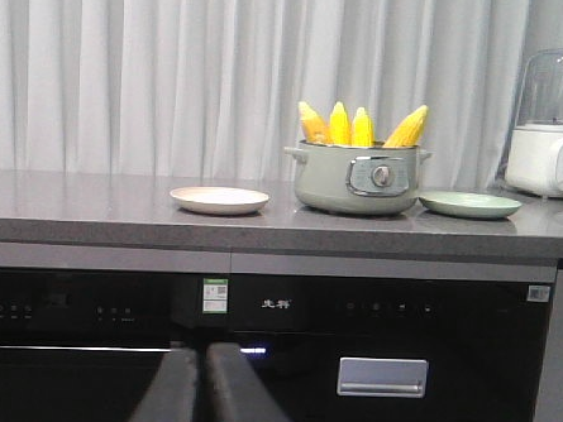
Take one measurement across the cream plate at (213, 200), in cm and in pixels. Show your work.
Physical size ≈ 17.2 cm
Opposite edges: (175, 200), (267, 200)
Size in the image = 267 − 175 = 92 px
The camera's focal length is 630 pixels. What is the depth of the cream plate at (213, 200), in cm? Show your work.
Depth = focal length × physical size / size in the image = 630 × 17.2 / 92 = 117.8 cm
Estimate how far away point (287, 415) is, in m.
1.16
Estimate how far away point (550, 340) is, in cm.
114.5
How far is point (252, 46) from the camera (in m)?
1.63
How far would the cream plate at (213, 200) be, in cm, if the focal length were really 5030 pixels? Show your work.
Depth = focal length × physical size / size in the image = 5030 × 17.2 / 92 = 940.4 cm
